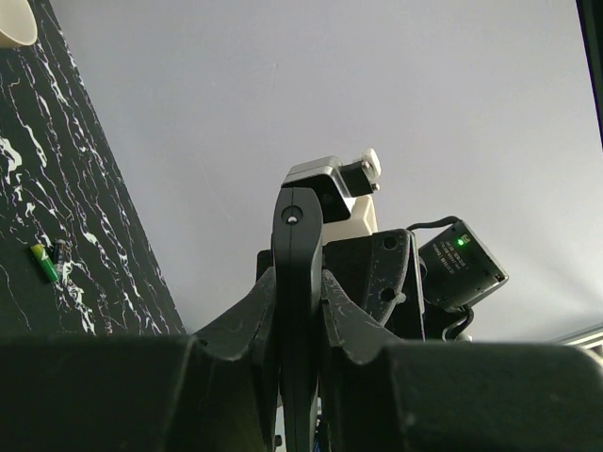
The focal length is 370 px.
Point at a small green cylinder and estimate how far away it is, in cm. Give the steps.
Pixel: (39, 250)
Edge pixels: (35, 245), (56, 280)
Span in pixels = √((56 - 35)² + (280 - 245)²) = 41 px
Real span ≈ 4.2 cm
Depth = focal length × real span / span in pixels = 370 × 4.2 / 41 = 37.9 cm
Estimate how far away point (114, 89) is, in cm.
69.7
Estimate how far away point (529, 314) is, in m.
0.833
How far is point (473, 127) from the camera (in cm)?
74.7
